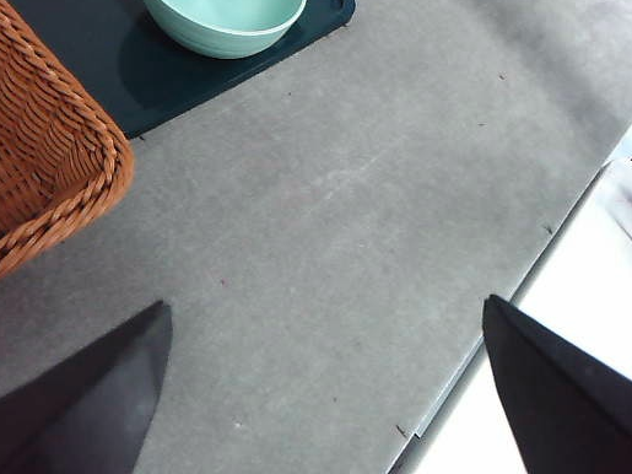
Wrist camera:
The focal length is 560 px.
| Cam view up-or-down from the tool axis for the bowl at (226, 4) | Up |
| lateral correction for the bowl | Left |
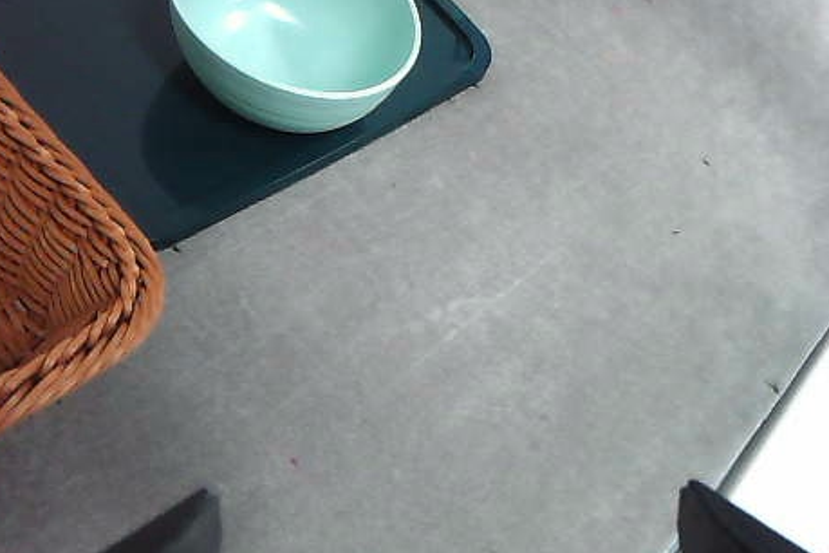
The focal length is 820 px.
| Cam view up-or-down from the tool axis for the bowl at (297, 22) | Up |
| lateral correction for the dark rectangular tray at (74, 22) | Left |
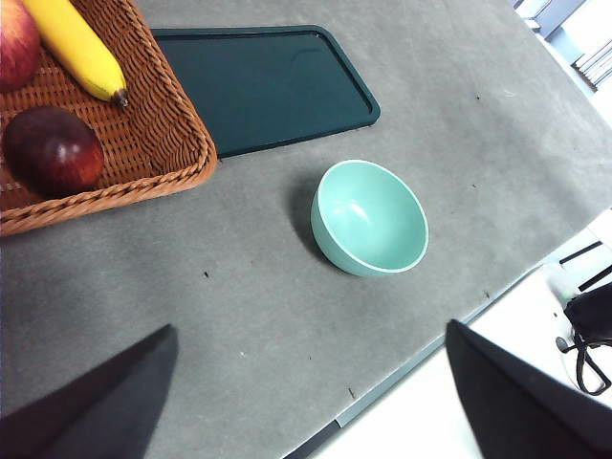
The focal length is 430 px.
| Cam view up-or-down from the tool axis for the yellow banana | Up |
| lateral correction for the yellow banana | Left |
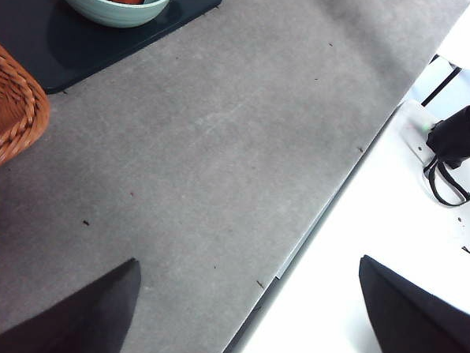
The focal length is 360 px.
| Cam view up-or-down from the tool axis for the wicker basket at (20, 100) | Up |
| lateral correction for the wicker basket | Left |
